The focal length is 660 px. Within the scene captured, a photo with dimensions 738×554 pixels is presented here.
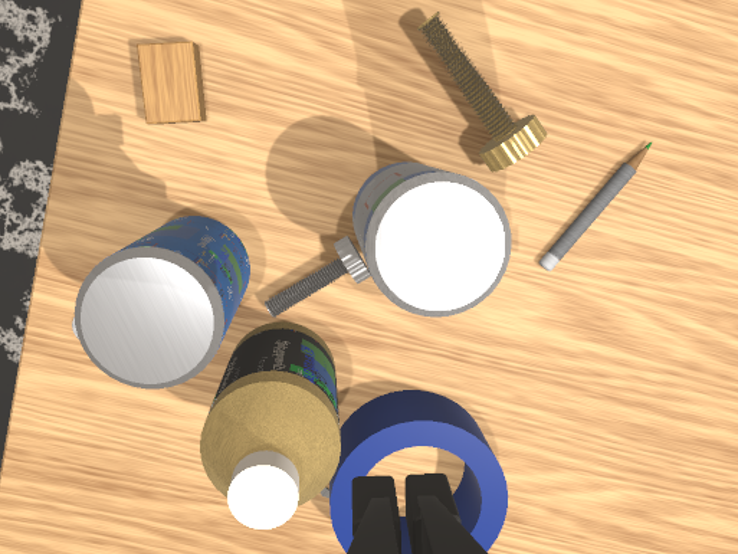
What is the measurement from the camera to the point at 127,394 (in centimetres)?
42.0

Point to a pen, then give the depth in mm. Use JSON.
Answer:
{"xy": [591, 210], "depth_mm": 409}

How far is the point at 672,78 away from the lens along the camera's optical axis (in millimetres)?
404

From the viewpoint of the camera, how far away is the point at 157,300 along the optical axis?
0.938ft

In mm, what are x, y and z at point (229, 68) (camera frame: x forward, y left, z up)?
(383, 83, 123)

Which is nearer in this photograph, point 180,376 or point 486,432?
point 180,376

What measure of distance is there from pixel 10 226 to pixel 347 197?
85.4 centimetres

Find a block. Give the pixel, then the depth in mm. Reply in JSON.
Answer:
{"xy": [171, 82], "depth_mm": 361}

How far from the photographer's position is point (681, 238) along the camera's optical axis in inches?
16.78

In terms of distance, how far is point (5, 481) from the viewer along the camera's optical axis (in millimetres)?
426

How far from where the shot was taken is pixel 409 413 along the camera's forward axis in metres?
0.398

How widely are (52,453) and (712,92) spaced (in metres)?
0.477

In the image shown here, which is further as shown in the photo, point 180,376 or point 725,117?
point 725,117

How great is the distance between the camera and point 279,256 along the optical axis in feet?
1.342

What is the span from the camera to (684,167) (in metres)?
0.417

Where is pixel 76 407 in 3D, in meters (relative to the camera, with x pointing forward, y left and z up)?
(0.420, 0.188, -0.084)

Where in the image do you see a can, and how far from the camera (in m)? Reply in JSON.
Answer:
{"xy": [430, 238], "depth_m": 0.289}

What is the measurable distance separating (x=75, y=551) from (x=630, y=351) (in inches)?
15.57

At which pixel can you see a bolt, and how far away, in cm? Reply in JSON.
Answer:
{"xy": [321, 278], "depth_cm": 39.5}

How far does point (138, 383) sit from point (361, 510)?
0.585 feet

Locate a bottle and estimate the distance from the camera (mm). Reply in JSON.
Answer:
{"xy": [274, 425], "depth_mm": 301}
